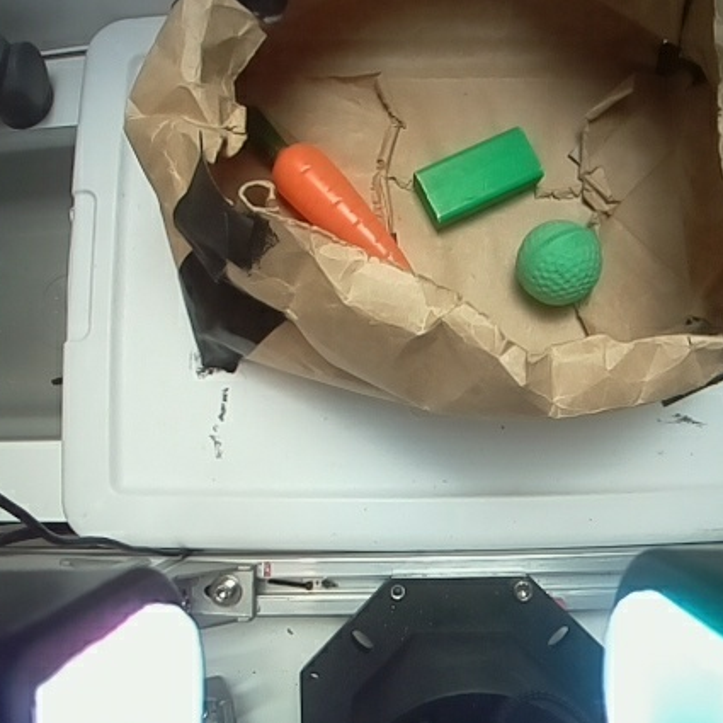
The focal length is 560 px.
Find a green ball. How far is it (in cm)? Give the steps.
Location: (557, 266)
Edges: (516, 264), (601, 264)
Apparent size = 601 - 516 = 85 px
Real size ≈ 3.9 cm
Distance from the camera = focal length * real size / apparent size = 560 * 3.9 / 85 = 25.7 cm
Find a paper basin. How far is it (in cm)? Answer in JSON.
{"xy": [426, 329], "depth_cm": 17.6}
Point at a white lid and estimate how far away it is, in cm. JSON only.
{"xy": [443, 473], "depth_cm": 28.3}
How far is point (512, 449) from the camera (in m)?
0.282
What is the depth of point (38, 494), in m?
0.298
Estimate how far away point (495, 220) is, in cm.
29.5
